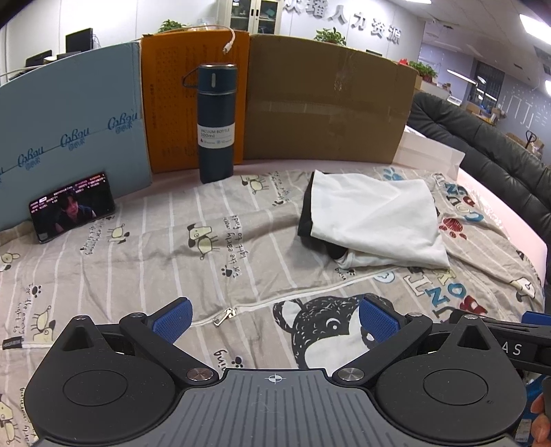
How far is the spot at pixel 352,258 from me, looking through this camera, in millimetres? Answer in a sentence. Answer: The scene depth at the spot at pixel 352,258 is 324 millimeters.
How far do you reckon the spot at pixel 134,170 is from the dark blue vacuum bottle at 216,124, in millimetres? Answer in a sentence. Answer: In the real scene, the spot at pixel 134,170 and the dark blue vacuum bottle at 216,124 are separated by 170 millimeters, point to point.
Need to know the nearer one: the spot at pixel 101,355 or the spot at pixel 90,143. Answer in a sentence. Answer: The spot at pixel 101,355 and the spot at pixel 90,143 differ in depth, and the closer of them is the spot at pixel 101,355.
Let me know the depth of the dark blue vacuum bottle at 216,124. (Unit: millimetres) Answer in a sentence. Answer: From the viewpoint of this photo, the dark blue vacuum bottle at 216,124 is 378 millimeters away.
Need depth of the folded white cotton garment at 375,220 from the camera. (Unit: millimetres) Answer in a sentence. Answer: Seen from the camera, the folded white cotton garment at 375,220 lies at a depth of 361 millimeters.
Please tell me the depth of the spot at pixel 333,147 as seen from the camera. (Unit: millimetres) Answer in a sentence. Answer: The distance from the camera to the spot at pixel 333,147 comes out to 572 millimeters.
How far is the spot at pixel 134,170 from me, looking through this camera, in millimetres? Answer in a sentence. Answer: The photo places the spot at pixel 134,170 at a depth of 399 millimeters.
